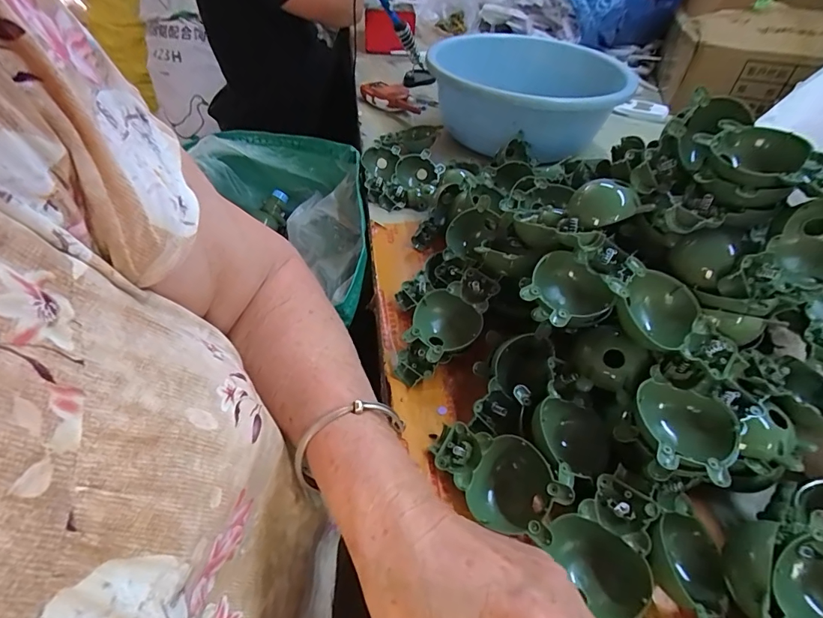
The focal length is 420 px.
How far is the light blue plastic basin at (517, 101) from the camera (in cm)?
68.1
